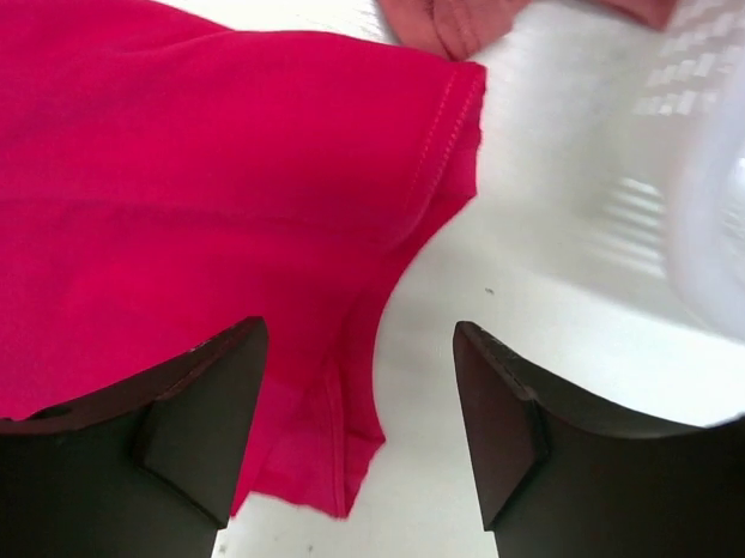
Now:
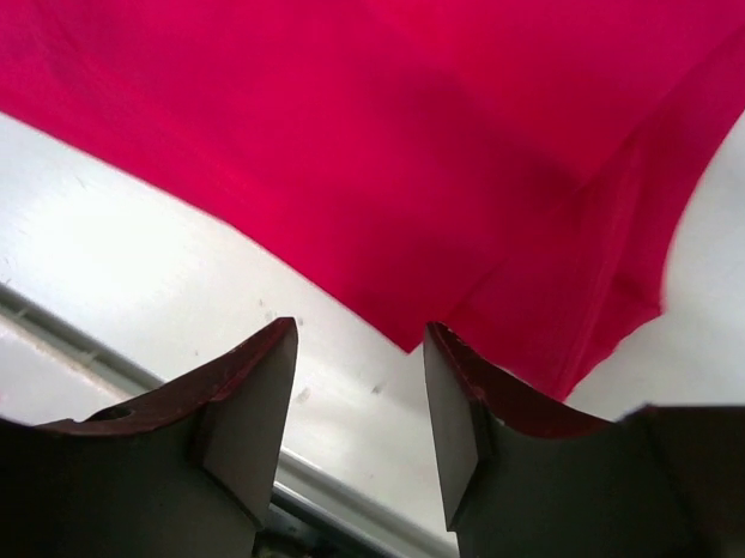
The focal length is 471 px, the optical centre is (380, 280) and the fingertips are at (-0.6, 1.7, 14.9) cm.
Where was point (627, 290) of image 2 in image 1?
[355, 434]
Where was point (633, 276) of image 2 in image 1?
[355, 428]
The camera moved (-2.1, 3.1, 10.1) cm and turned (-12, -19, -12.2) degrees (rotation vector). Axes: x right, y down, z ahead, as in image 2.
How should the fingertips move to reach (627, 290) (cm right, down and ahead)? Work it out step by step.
Match in image 1: (355, 434)
Lens distortion: small
With the camera's turn undone = (355, 434) rotated by (12, 19, 12.2) degrees = (490, 341)
Shift in x = 490 − 627 = -137 px
Pixels from centre = 490 − 380 = 110 px
Depth = (focal length × move right − pixels from centre × move ahead) ÷ shift = (471 × (-2.1) − 110 × 10.1) ÷ (-137) = (-989.1 − 1111) ÷ (-137) = -2100.1 ÷ (-137) = 15.3 cm
Right of the camera = (x − centre x) × depth ÷ focal length = (627 − 380) × 15.3 ÷ 471 = 8.0 cm
Down from the camera = (y − centre y) × depth ÷ focal length = (290 − 280) × 15.3 ÷ 471 = 0.3 cm
Offset = (right, down, depth) − fingertips = (8.0, 0.3, 15.3) − (-0.6, 1.7, 14.9) = (8.6, -1.4, 0.4) cm
Between the fingers? no
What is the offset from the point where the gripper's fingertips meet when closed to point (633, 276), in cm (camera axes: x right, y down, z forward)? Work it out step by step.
Match in image 1: (355, 428)
Lens distortion: small
With the camera's turn undone = (355, 428) rotated by (12, 19, 12.2) degrees = (491, 336)
Shift in x = 491 − 633 = -142 px
Pixels from centre = 491 − 380 = 111 px
Depth = (focal length × move right − pixels from centre × move ahead) ÷ shift = (471 × (-2.1) − 111 × 10.1) ÷ (-142) = (-989.1 − 1121.1) ÷ (-142) = -2110.2 ÷ (-142) = 14.9 cm
Right of the camera = (x − centre x) × depth ÷ focal length = (633 − 380) × 14.9 ÷ 471 = 8.0 cm
Down from the camera = (y − centre y) × depth ÷ focal length = (276 − 280) × 14.9 ÷ 471 = -0.1 cm
Offset = (right, down, depth) − fingertips = (8.0, -0.1, 14.9) − (-0.6, 1.7, 14.9) = (8.6, -1.8, 0.0) cm
Between the fingers? no
